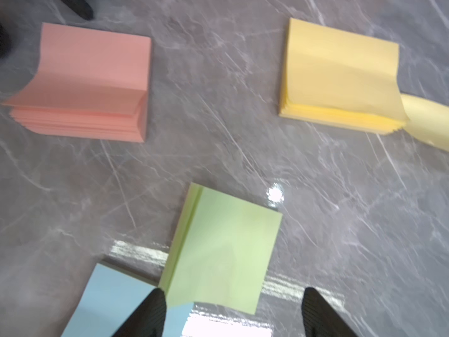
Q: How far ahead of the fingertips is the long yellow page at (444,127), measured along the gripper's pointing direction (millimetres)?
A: 132 mm from the fingertips.
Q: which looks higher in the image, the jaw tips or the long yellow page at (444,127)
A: The long yellow page at (444,127) is higher in the image.
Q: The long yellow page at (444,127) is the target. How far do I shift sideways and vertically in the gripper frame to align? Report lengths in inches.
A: Shift 7.6 in to the right and 1.6 in up.
